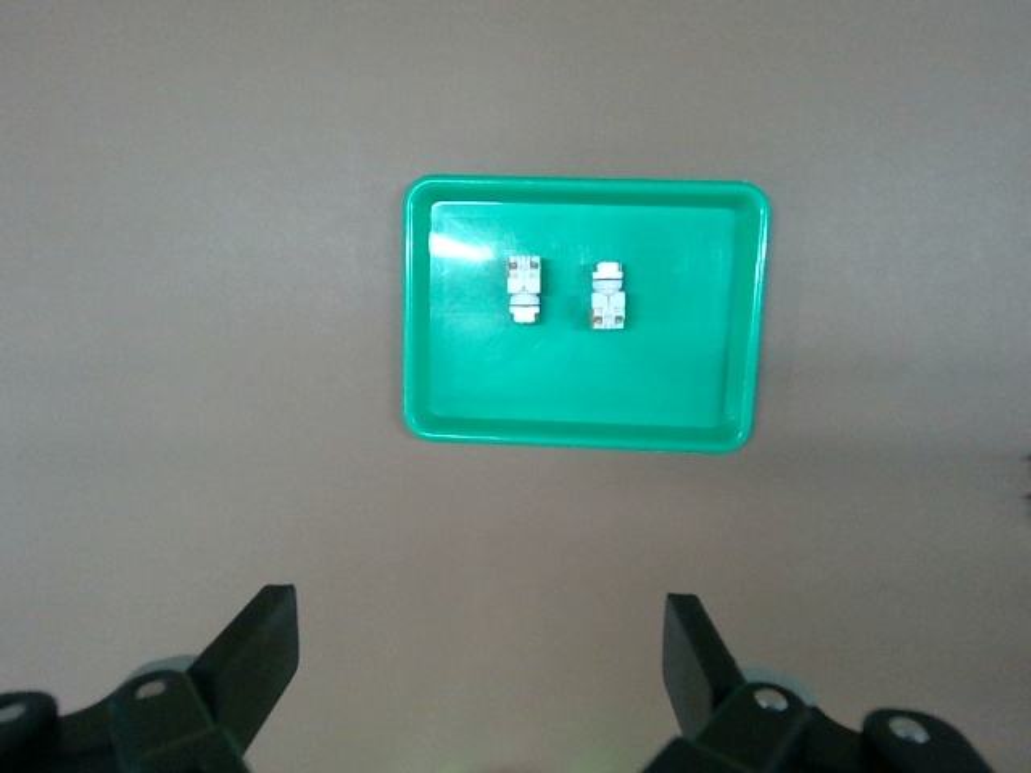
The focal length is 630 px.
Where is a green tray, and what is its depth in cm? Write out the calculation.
Location: (664, 382)
Edges: (405, 307), (759, 318)
Size in the image = sqrt((759 - 405)^2 + (318 - 307)^2) = 354 px
True size: about 33.6 cm
Distance = focal length * true size / size in the image = 630 * 33.6 / 354 = 59.8 cm
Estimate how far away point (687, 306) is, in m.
0.605
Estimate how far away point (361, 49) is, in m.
0.583
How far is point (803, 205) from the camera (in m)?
0.586
